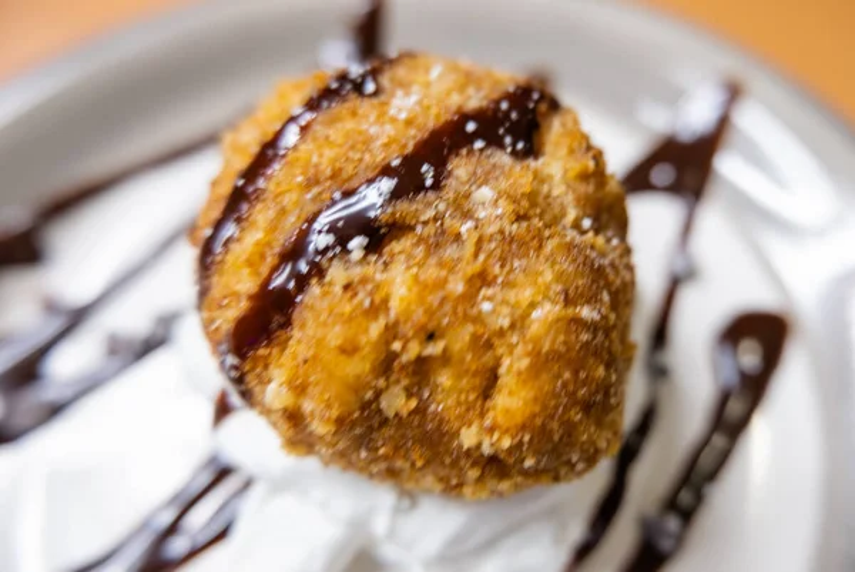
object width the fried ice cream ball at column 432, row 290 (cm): 7.2
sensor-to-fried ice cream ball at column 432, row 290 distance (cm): 19.3
